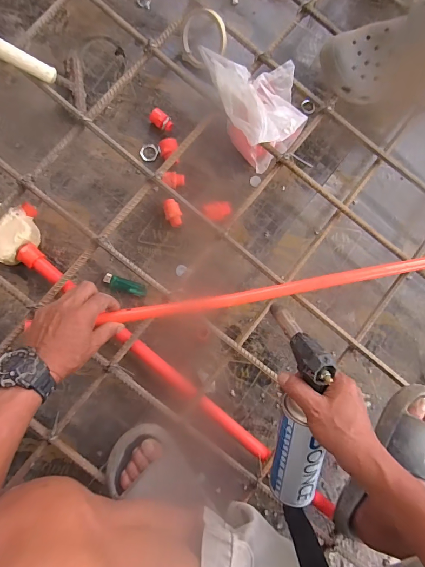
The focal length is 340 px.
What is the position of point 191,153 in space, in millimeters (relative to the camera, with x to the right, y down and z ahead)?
(-40, -252, 661)

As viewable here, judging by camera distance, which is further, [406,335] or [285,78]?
[406,335]

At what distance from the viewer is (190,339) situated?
0.631 m

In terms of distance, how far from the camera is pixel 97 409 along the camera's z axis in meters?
0.624

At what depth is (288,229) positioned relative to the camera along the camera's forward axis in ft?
2.198

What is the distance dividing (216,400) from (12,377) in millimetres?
368

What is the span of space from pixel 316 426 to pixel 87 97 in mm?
672

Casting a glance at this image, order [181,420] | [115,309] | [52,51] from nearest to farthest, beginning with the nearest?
[115,309] → [181,420] → [52,51]

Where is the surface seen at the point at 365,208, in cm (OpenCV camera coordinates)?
(31.7, -15.6, 70.6)

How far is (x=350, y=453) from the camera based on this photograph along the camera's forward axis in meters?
0.356

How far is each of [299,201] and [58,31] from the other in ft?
1.844

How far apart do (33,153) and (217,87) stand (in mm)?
358

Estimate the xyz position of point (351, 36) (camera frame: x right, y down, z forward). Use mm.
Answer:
(239, -424, 586)

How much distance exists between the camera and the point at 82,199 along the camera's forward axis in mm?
638

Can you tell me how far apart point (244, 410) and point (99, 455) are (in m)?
0.274

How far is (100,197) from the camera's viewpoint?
2.073 feet

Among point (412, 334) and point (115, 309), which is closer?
point (115, 309)

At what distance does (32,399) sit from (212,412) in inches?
11.68

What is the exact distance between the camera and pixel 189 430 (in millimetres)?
571

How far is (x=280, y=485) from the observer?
476 millimetres

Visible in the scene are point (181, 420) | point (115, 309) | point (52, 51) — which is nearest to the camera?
point (115, 309)

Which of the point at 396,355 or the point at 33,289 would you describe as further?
the point at 396,355

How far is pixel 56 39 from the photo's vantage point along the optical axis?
25.40 inches
